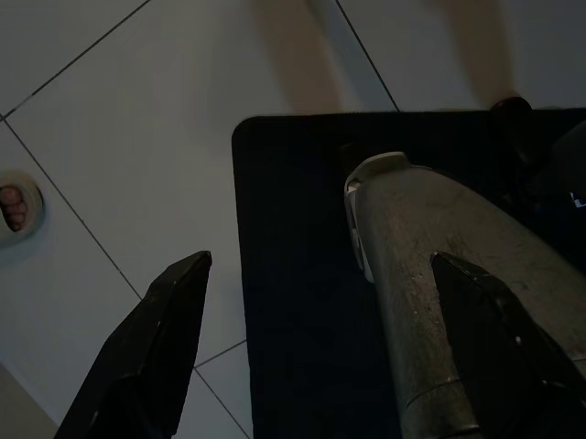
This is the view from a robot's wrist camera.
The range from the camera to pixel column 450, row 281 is 10.0 cm.
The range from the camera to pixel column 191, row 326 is 9.4 cm.
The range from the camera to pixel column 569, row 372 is 6.6 cm.
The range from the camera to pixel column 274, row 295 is 64.6 cm.
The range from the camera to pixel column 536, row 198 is 58.6 cm.
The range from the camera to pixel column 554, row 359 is 6.8 cm.
